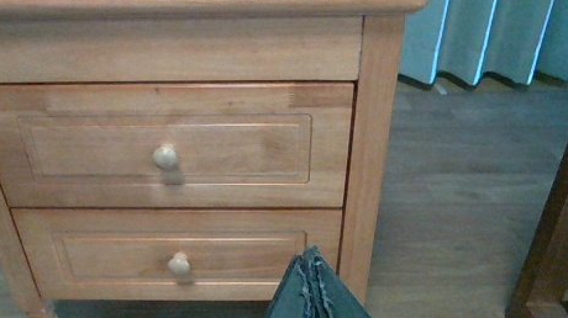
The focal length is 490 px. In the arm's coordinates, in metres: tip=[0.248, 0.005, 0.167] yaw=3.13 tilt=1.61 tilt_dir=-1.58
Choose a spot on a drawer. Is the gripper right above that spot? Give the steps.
Drawer: pixel (247, 144)
Where the gripper would land: below the picture
Error right in the picture ~ -0.023 m
Error up in the picture ~ 0.365 m
Picture right, in the arm's axes = (cos(yaw), sin(yaw)) = (cos(3.13), sin(3.13)) = (-1.000, 0.012)
Picture up, in the arm's axes = (-sin(yaw), cos(yaw)) = (-0.012, -1.000)
Move = error right * picture right + error up * picture up = -0.023 * (-1.000, 0.012) + 0.365 * (-0.012, -1.000) = (0.019, -0.365) m
Target = tip + move = (0.248, 0.005) + (0.019, -0.365) = (0.267, -0.360) m
Length of the move = sqrt(0.019**2 + (-0.365)**2) = 0.365 m
Lined up (within 0.02 m)? 0.365 >= 0.02, so no
